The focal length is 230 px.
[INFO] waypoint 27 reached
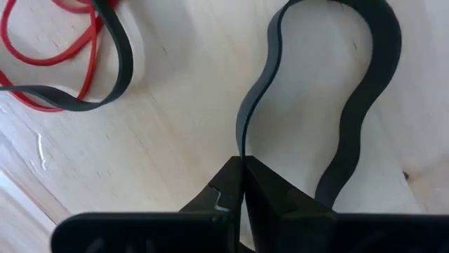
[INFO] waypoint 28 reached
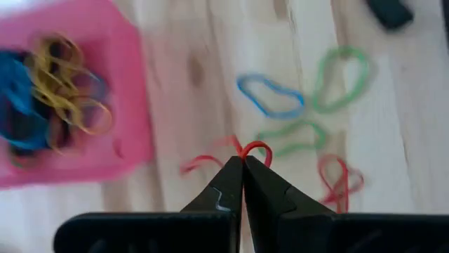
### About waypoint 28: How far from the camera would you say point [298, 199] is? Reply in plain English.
The camera is separated from point [298, 199] by 65 millimetres.

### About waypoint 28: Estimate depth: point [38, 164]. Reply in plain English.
The picture puts point [38, 164] at a depth of 312 millimetres.

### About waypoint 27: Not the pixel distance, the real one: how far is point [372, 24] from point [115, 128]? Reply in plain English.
Measured point to point, point [372, 24] and point [115, 128] are 128 millimetres apart.

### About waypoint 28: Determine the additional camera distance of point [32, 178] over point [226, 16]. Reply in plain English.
From the camera, point [32, 178] is more distant than point [226, 16] by 60 millimetres.

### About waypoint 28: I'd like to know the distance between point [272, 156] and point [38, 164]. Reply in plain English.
The distance from point [272, 156] to point [38, 164] is 318 millimetres.

